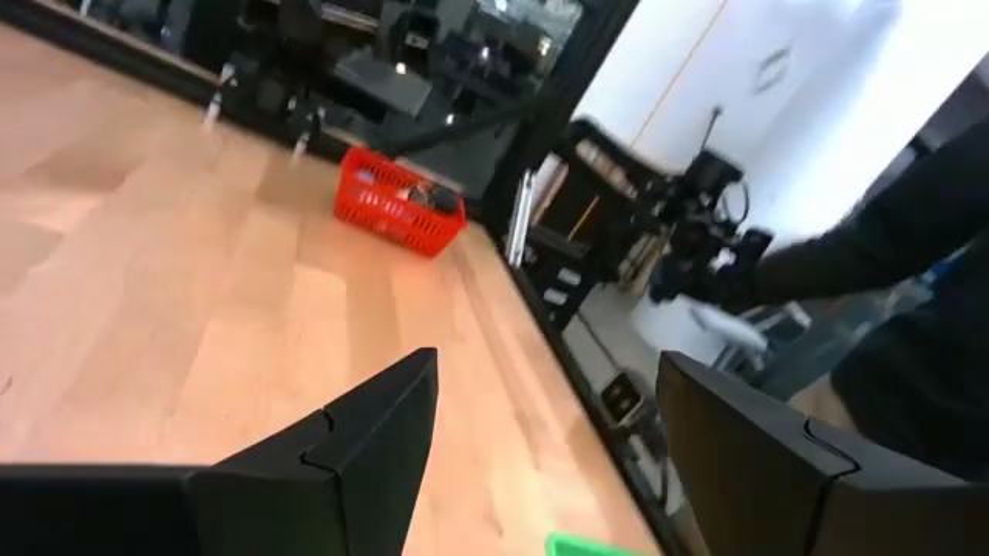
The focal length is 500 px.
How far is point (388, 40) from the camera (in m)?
0.506
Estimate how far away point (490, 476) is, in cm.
34.9
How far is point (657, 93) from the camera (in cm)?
325.4
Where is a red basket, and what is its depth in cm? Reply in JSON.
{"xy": [368, 206], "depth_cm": 56.9}
